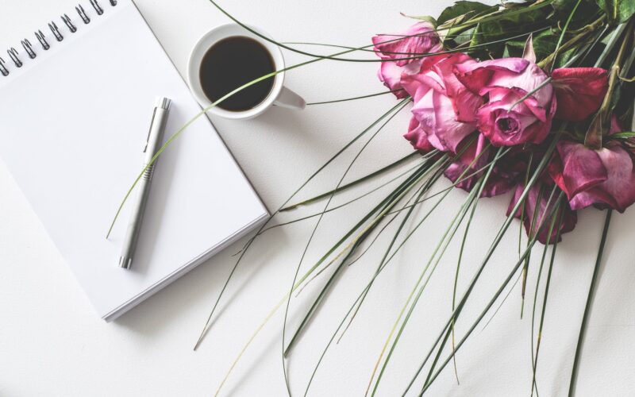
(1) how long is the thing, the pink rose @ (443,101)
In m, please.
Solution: 0.067 m
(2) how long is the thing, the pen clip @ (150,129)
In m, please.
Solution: 0.038 m
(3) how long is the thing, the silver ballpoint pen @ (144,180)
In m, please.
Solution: 0.143 m
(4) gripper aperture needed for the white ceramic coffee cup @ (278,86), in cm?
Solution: 7.2 cm
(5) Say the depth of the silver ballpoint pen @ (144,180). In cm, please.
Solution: 60.4 cm
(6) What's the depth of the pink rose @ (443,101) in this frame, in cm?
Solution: 49.3 cm
